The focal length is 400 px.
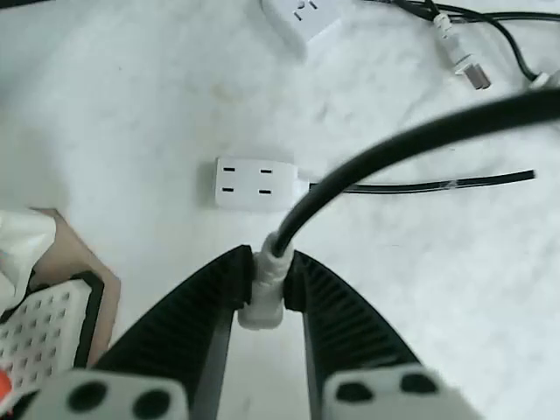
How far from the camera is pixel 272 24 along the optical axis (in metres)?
0.270

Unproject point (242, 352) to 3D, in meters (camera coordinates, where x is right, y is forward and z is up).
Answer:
(-0.019, 0.238, -0.088)

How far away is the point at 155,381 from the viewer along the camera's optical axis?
7.7cm

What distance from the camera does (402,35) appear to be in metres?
0.260

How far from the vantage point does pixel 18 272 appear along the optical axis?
0.218m

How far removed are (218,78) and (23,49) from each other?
0.144 m

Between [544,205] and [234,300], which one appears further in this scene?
[544,205]

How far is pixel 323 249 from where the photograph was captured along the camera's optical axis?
241 mm

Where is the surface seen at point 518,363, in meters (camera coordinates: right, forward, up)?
(0.137, 0.223, -0.090)

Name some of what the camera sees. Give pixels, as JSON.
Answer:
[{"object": "black cord", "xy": [262, 302]}]

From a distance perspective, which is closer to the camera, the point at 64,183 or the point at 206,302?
the point at 206,302

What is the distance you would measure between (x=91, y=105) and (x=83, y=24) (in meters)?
0.062

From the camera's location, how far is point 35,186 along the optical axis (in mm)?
265

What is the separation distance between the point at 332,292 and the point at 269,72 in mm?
192

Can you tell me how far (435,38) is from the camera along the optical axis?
257 mm

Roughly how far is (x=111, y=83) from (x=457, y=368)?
0.923 ft

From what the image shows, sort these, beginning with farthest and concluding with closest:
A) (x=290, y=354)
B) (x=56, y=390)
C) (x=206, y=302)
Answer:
1. (x=290, y=354)
2. (x=206, y=302)
3. (x=56, y=390)

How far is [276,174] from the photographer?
9.56 inches
